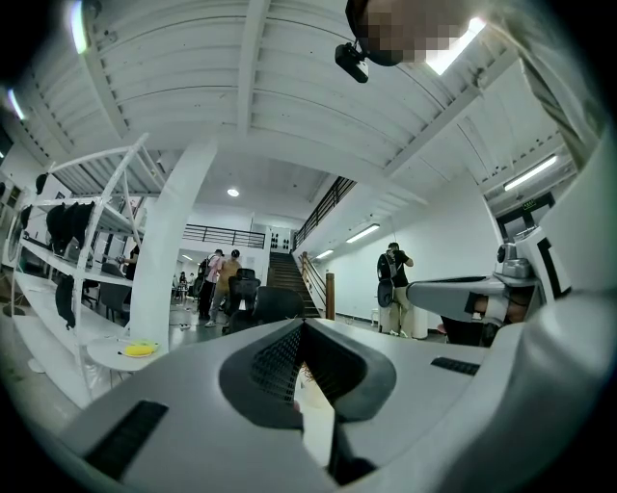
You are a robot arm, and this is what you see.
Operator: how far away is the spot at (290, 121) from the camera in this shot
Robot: About 1.34 m.
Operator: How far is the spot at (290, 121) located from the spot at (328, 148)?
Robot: About 0.58 m.
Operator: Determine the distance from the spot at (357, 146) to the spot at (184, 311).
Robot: About 5.12 m.
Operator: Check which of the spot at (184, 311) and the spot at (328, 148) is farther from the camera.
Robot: The spot at (184, 311).
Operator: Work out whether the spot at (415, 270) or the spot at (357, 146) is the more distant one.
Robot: The spot at (415, 270).
